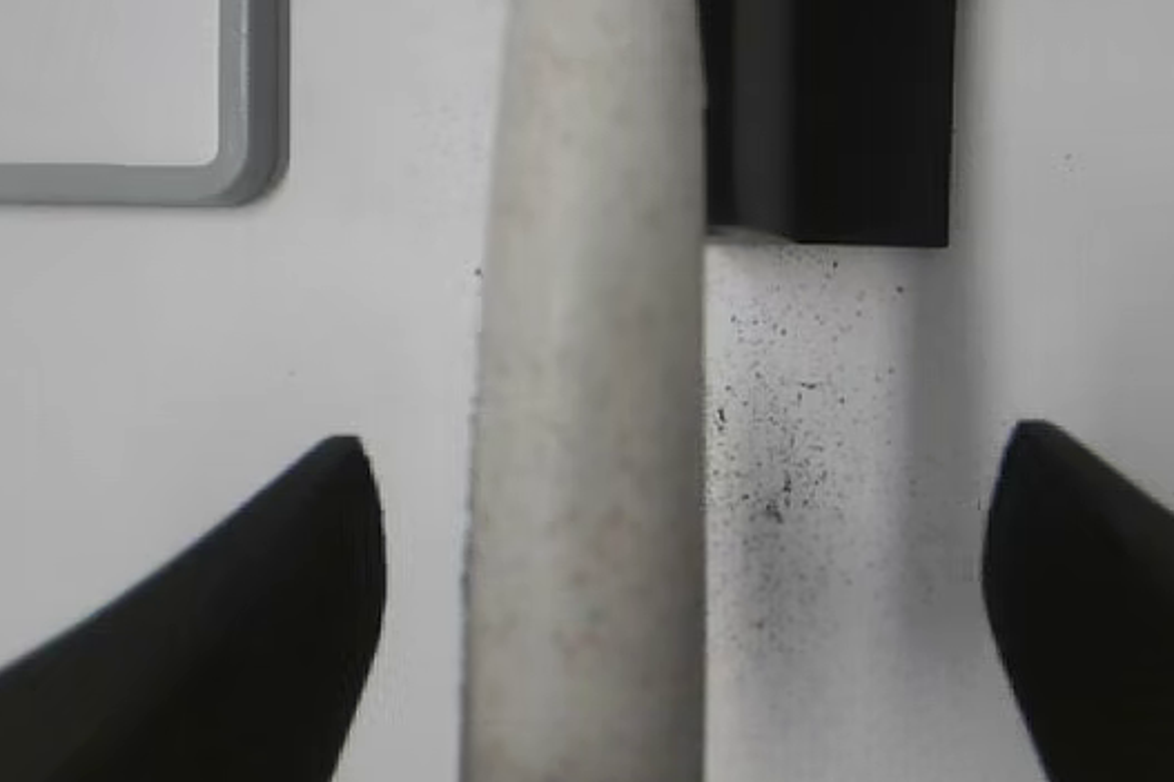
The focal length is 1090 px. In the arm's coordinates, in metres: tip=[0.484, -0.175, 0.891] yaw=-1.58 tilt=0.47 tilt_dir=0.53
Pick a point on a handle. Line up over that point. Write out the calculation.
Handle: pixel (589, 353)
Going straight down, the gripper lands at: (688, 520)
Gap right in the picture: about 0.002 m
Gap up in the picture: about 0.022 m
Picture right, in the arm's axes = (cos(yaw), sin(yaw)) = (cos(-1.58), sin(-1.58)) = (-0.009, -1.000)
Picture up, in the arm's axes = (-sin(yaw), cos(yaw)) = (1.000, -0.009)
Move = gap right * picture right + gap up * picture up = 0.002 * (-0.009, -1.000) + 0.022 * (1.000, -0.009) = (0.022, -0.002) m
New position = tip + move = (0.484, -0.175) + (0.022, -0.002) = (0.506, -0.177) m
Length of the move = sqrt(0.022^2 + (-0.002)^2) = 0.022 m
Already lined up (within 0.02 m)? 0.022 >= 0.02, so no
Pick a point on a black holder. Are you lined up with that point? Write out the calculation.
Black holder: pixel (832, 21)
Going straight down, the gripper lands at: (688, 520)
Gap right in the picture: about 0.005 m
Gap up in the picture: about 0.075 m
Picture right, in the arm's axes = (cos(yaw), sin(yaw)) = (cos(-1.58), sin(-1.58)) = (-0.009, -1.000)
Picture up, in the arm's axes = (-sin(yaw), cos(yaw)) = (1.000, -0.009)
Move = gap right * picture right + gap up * picture up = 0.005 * (-0.009, -1.000) + 0.075 * (1.000, -0.009) = (0.075, -0.006) m
New position = tip + move = (0.484, -0.175) + (0.075, -0.006) = (0.559, -0.181) m
Length of the move = sqrt(0.075^2 + (-0.006)^2) = 0.075 m
Lined up (within 0.02 m)? 0.075 >= 0.02, so no
